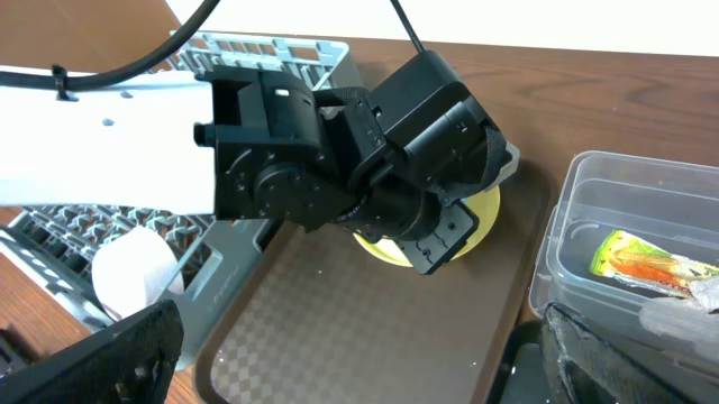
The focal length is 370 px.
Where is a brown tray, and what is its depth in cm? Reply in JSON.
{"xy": [345, 330], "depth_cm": 39.7}
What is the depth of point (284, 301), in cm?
43.7
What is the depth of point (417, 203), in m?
0.261
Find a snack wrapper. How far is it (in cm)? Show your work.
Position in the image: (630, 259)
Edge pixels: (648, 288), (661, 249)
Apparent span = sqrt((661 - 648)**2 + (288 - 249)**2) = 41 px
Real span ~ 3.8 cm
Depth = focal length * real span / apparent span = 370 * 3.8 / 41 = 34.3 cm
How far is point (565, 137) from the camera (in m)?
0.461
